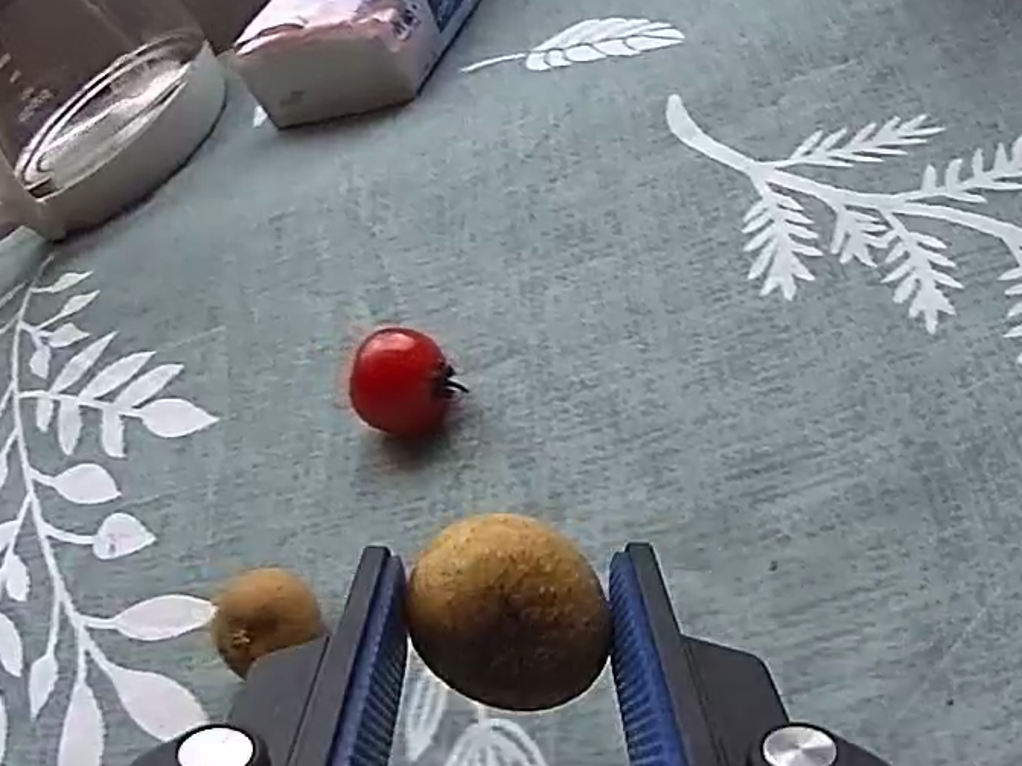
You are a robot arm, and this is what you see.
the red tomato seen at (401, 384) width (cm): 3.0
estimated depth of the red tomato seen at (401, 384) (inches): 9.9
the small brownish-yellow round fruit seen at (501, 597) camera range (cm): 11.2
